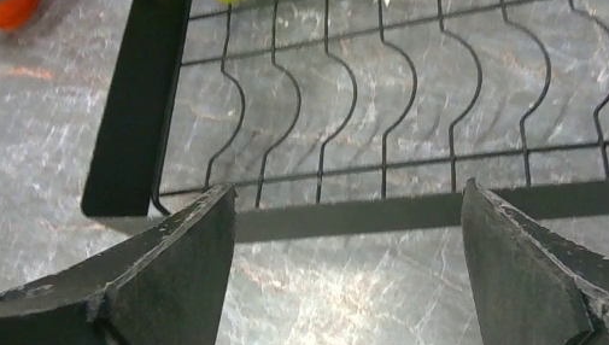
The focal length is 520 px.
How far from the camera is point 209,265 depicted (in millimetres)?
123

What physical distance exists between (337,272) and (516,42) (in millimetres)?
168

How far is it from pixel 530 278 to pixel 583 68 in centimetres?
22.9

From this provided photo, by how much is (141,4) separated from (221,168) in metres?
0.119

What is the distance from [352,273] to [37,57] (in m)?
0.333

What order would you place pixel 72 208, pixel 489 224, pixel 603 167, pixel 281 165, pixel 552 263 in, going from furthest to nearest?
pixel 72 208 → pixel 281 165 → pixel 603 167 → pixel 489 224 → pixel 552 263

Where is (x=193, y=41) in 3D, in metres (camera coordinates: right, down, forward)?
(-0.081, -0.097, 0.388)

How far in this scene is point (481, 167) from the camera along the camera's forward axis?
274 millimetres

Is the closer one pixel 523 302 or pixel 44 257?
pixel 523 302

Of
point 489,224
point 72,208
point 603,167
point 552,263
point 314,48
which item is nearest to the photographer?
point 552,263

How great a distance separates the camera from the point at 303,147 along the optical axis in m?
0.320

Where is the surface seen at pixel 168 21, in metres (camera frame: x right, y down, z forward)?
(-0.095, -0.107, 0.370)

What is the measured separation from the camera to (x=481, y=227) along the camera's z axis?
12.2cm

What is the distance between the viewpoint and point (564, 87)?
0.891 ft

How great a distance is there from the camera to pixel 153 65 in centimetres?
35.4

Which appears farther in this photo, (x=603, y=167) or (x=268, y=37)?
(x=268, y=37)

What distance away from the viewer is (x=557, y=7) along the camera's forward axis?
29.0 cm

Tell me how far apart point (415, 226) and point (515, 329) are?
0.167 meters

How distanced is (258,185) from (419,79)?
117mm

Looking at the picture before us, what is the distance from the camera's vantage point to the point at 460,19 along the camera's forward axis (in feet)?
1.022

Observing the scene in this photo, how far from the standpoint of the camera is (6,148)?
0.418m

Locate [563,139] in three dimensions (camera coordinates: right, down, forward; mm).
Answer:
(137, -17, 262)
